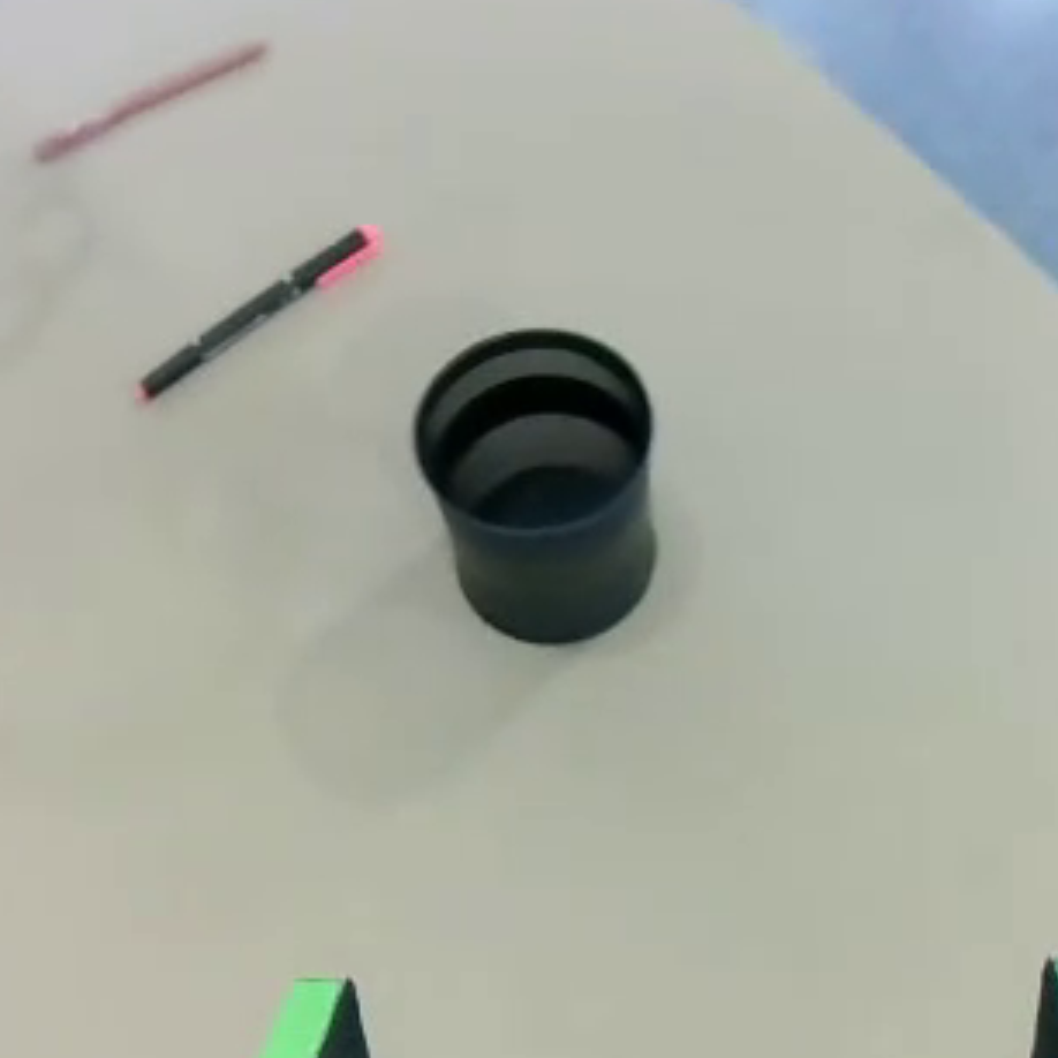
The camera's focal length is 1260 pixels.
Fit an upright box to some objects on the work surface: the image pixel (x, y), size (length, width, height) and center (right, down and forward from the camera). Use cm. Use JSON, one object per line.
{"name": "black cup", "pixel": [534, 444], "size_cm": [9.0, 8.2, 9.6], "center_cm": [0.8, -1.1, 47.2]}

